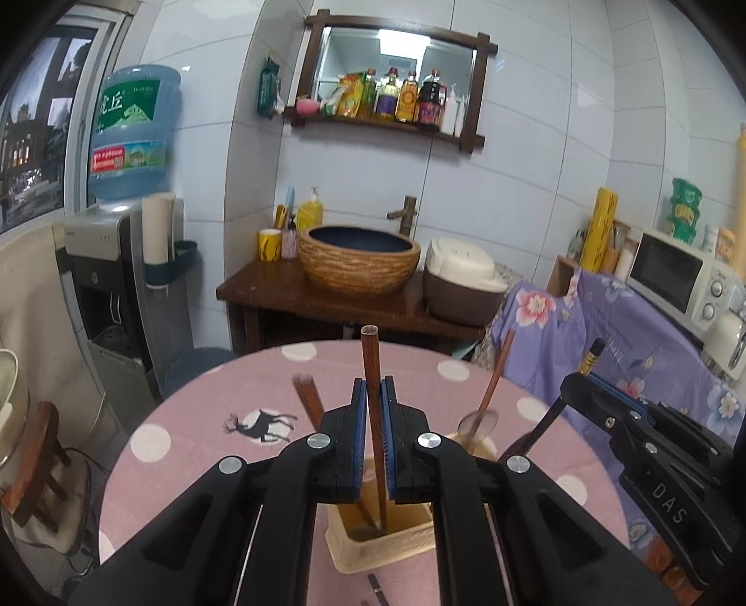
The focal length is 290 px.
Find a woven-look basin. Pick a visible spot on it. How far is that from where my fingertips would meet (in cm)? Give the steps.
Where the fingertips would meet: pixel (373, 387), depth ≈ 13.1 cm
Woven-look basin: pixel (359, 261), depth ≈ 73.7 cm
Forward = object depth - fingertip depth = 73.7 - 13.1 = 60.6 cm
Right of the fingertips ≈ -3.7 cm
Down from the fingertips ≈ -16.8 cm
Distance = √(forward² + right² + down²) = √(60.6² + (-3.7)² + (-16.8)²) = 63.0 cm
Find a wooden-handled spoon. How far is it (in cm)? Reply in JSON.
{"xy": [488, 395], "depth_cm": 23.3}
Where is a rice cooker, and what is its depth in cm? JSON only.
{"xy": [462, 280], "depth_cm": 68.9}
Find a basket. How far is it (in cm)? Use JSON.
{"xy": [387, 546], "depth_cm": 15.7}
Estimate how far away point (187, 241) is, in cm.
71.2
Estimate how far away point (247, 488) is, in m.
0.062
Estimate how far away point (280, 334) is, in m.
0.943
